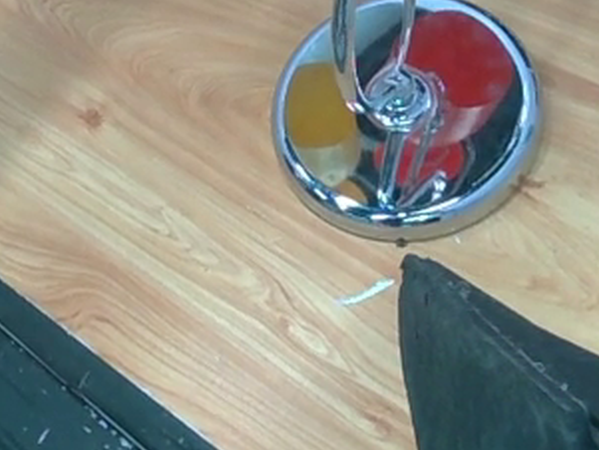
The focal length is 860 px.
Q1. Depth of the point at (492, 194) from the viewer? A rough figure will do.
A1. roughly 0.45 metres

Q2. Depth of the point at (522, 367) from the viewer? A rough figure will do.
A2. roughly 0.10 metres

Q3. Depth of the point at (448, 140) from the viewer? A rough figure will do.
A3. roughly 0.46 metres

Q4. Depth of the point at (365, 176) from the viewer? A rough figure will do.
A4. roughly 0.47 metres

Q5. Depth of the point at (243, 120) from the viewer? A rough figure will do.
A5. roughly 0.51 metres

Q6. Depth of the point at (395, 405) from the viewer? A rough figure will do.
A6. roughly 0.44 metres

